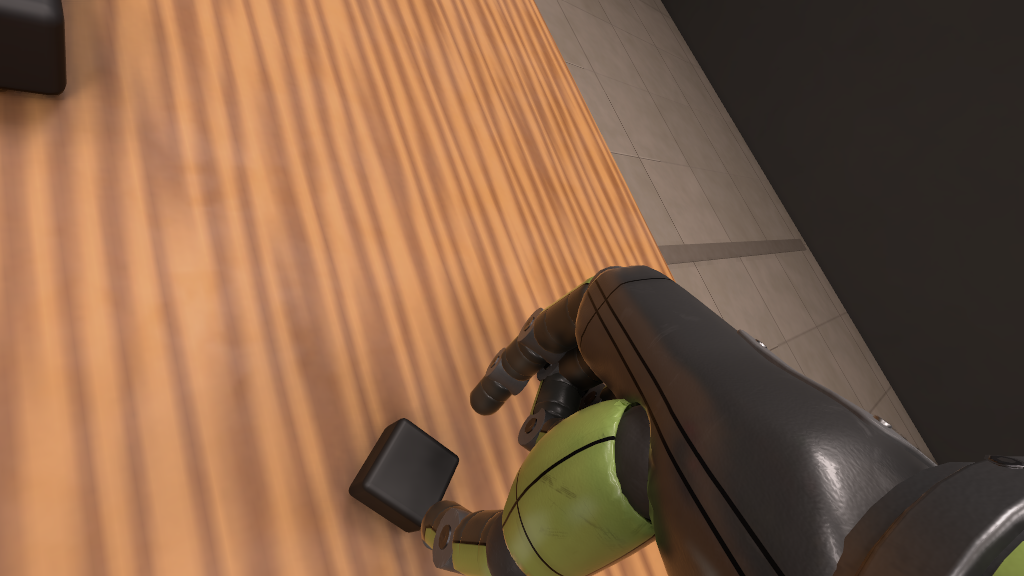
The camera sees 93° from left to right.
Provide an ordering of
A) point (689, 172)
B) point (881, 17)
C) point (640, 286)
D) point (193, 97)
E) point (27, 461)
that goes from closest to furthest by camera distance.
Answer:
1. point (640, 286)
2. point (27, 461)
3. point (193, 97)
4. point (689, 172)
5. point (881, 17)

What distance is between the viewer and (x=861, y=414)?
0.250 feet

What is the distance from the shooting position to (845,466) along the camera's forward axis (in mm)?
67

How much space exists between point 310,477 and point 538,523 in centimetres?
13.6

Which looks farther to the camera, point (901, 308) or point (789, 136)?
point (789, 136)

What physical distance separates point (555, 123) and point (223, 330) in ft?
1.156

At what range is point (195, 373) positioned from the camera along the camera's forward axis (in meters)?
0.193

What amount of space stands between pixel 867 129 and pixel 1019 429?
2.204 m

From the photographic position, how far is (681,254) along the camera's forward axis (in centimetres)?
242.7

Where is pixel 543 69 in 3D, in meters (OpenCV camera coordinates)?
(0.032, -0.225, 0.500)

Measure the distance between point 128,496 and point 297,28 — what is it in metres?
0.280

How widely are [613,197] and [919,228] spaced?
400.4 cm

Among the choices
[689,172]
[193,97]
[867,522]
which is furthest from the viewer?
[689,172]

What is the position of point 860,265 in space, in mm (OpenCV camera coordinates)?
(2611, -169, 3636)

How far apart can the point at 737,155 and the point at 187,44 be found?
416.8 cm

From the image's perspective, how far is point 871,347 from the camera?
363.0 cm

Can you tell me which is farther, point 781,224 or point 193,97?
point 781,224

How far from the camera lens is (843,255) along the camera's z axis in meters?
3.708

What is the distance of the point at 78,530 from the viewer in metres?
0.154

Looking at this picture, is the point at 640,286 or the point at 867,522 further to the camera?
the point at 640,286

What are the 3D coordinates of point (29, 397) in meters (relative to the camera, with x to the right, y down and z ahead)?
(-0.160, 0.036, 0.161)

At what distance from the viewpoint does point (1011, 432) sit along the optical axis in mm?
3132

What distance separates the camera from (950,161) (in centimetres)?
323.1
